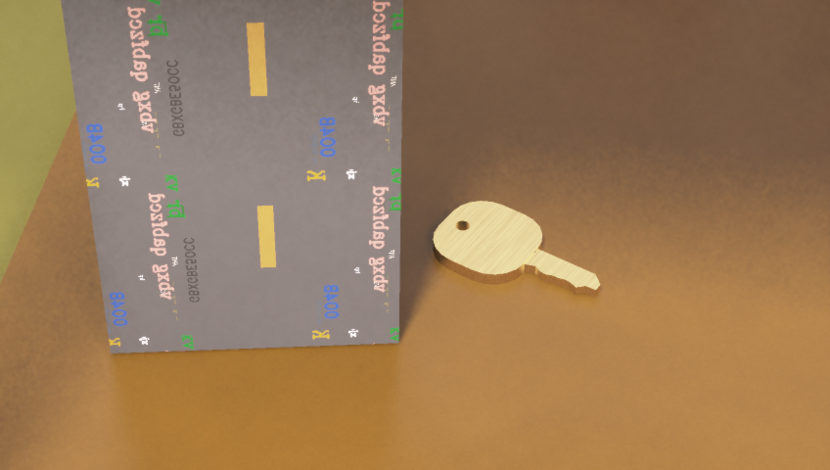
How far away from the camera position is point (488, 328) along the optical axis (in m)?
0.465

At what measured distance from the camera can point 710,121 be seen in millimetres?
531

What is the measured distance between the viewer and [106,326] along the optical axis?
0.464m

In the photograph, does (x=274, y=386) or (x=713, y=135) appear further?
(x=713, y=135)

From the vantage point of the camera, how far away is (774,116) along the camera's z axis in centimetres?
53.4

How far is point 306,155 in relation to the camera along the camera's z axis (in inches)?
16.38

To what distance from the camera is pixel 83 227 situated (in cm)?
49.2

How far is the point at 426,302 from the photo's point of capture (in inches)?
18.59

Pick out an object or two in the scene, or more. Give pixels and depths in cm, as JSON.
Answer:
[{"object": "key", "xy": [502, 249], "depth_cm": 48.2}]

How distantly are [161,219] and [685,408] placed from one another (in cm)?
13.7

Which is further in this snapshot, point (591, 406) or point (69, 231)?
point (69, 231)

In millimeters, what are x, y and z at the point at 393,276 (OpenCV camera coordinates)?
(-5, 10, 444)

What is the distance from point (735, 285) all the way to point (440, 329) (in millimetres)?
81

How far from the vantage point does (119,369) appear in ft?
1.484

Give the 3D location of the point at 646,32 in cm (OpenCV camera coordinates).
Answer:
(7.3, -6.4, 56.4)

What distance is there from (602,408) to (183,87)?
0.434 ft

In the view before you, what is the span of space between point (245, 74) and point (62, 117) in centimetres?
16.1

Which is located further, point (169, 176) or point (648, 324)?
point (648, 324)
